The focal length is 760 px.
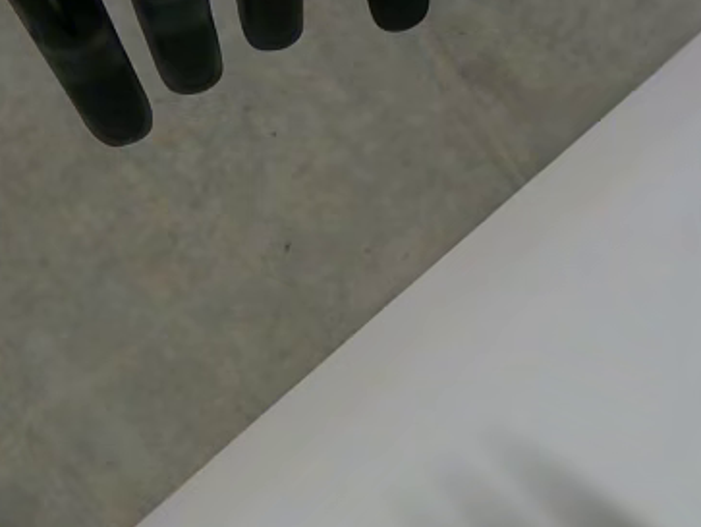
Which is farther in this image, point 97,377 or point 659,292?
point 97,377

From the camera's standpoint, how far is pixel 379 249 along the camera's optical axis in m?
0.70

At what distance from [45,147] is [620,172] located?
45.3cm

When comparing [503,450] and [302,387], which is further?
[302,387]

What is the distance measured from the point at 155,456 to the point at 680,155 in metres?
0.50

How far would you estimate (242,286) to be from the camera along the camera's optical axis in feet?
2.22

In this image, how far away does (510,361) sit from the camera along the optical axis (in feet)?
1.39

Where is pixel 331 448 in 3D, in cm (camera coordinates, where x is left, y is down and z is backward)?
(1.2, 12.4, -50.4)

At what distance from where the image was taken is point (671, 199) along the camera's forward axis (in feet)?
1.49

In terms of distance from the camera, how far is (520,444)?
0.35 meters

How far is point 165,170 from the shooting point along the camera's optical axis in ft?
2.15

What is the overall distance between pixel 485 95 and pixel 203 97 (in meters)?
0.25

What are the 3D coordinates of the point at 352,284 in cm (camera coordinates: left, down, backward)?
(-0.3, 2.0, -69.6)

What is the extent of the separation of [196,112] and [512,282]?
30.8cm

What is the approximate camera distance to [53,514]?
66.7 centimetres

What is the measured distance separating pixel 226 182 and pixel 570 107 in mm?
329

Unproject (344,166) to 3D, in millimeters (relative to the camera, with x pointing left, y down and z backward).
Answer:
(4, -85, -684)

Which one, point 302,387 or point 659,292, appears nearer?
point 659,292

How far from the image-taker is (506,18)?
69.8 centimetres

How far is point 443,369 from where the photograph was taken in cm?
48.0

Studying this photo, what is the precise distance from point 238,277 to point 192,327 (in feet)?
0.20
